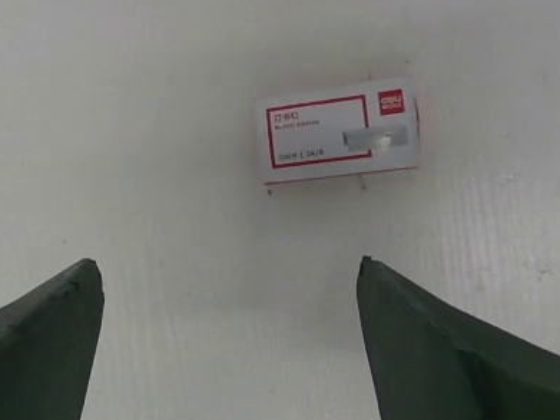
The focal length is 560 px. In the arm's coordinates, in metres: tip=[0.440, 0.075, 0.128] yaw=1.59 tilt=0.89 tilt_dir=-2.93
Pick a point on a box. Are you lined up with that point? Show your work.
Box: at (345, 129)
Where the gripper would land if lowered vertically: (289, 239)
Error right in the image ≈ 0.026 m
Error up in the image ≈ 0.049 m
Image right, in the arm's axes = (cos(yaw), sin(yaw)) = (cos(1.59), sin(1.59)) = (-0.019, 1.000)
Image up, in the arm's axes = (-sin(yaw), cos(yaw)) = (-1.000, -0.019)
Move = error right × image right + error up × image up = 0.026 × (-0.019, 1.000) + 0.049 × (-1.000, -0.019) = (-0.049, 0.025) m
Target = tip + move = (0.440, 0.075) + (-0.049, 0.025) = (0.391, 0.100) m
Distance to move = √((-0.049)² + 0.025²) = 0.055 m
Lined up (within 0.02 m)? 0.055 ≥ 0.02, so no
